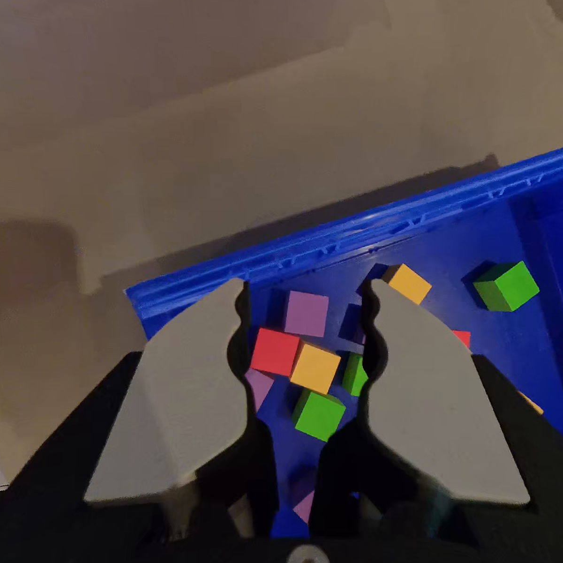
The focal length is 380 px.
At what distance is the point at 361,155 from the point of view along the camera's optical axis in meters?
0.268

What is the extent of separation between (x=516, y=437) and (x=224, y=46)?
0.281 m

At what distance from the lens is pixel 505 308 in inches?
9.75

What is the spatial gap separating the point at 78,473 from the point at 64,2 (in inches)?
11.66

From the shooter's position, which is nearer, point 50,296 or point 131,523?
point 131,523

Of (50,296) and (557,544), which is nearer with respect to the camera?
(557,544)

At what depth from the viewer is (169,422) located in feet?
0.245

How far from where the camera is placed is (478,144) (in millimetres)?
275

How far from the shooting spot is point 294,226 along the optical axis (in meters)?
0.262

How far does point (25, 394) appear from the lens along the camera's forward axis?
0.798 feet

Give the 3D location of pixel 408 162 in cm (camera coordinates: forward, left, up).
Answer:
(27.0, -9.2, 8.4)

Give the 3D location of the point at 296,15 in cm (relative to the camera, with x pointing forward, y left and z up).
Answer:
(26.9, -1.2, 17.7)

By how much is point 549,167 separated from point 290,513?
10.16 inches

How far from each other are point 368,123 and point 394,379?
23.1 cm

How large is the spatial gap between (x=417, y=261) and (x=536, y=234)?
9.6 centimetres

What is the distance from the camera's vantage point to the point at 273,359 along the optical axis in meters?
0.229

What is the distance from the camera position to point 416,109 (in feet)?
0.894

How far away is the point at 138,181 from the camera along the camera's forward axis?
0.256 m

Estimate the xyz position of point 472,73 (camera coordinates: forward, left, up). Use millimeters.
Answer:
(277, -141, 150)

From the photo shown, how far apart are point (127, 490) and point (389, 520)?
0.142ft
